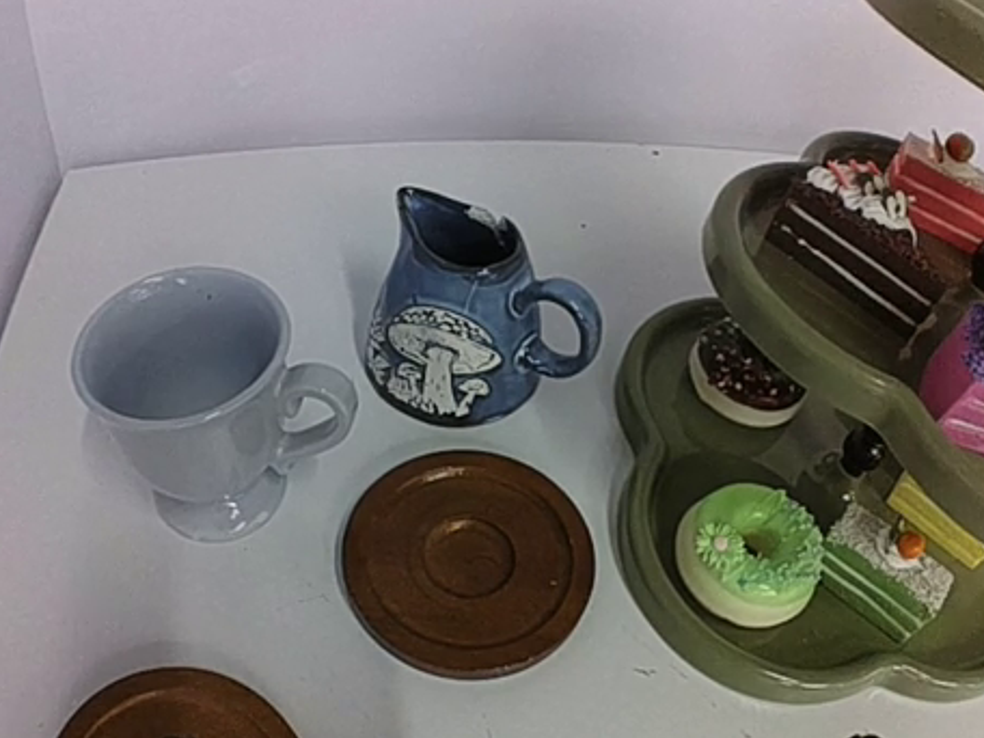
Query: If you start at the brown coaster at (467, 551) and move toward the white mug in the picture, do you go down or up?
Result: Up
Query: Left or right: which way does the brown coaster at (467, 551) travel to reach the white mug in this shot?
Result: Left
Query: At a 140mm opening, is the brown coaster at (467, 551) too wide for the gripper fingers? Answer yes or no.
Result: No
